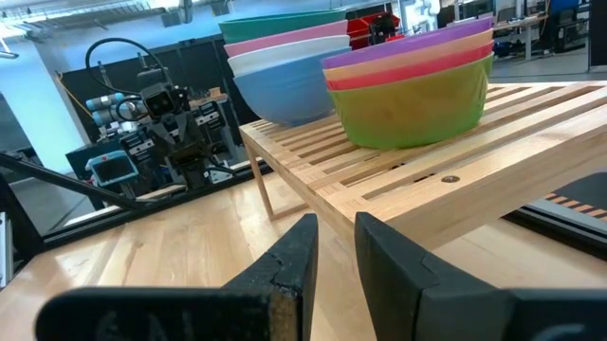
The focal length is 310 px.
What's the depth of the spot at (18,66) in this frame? About 422.5 centimeters.
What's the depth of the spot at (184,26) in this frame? About 503.5 centimeters.
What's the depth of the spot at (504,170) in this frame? About 15.0 centimeters.
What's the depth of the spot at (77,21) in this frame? About 459.5 centimeters.
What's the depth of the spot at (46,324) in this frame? About 3.6 centimeters.
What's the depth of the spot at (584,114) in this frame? About 18.8 centimeters.
